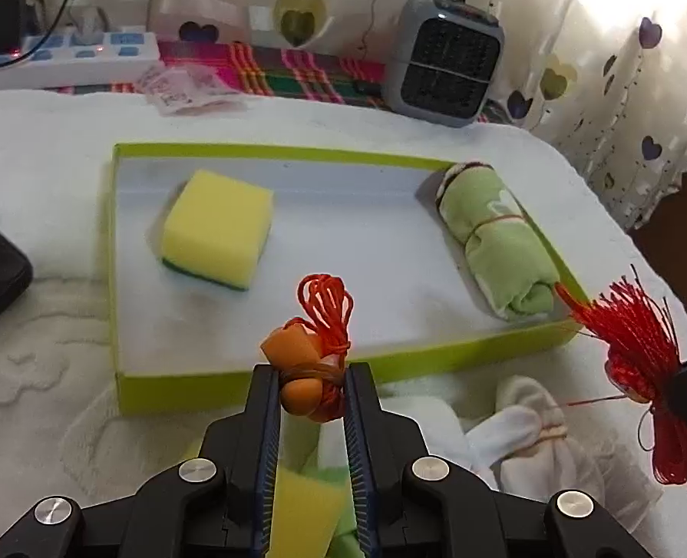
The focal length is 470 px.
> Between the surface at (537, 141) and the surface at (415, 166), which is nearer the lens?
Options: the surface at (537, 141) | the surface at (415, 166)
the surface at (415, 166)
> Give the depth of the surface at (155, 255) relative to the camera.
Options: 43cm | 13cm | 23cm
23cm
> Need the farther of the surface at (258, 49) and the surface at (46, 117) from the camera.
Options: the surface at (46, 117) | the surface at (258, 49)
the surface at (258, 49)
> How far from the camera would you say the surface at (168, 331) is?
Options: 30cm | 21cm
21cm
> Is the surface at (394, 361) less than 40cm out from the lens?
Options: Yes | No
Yes
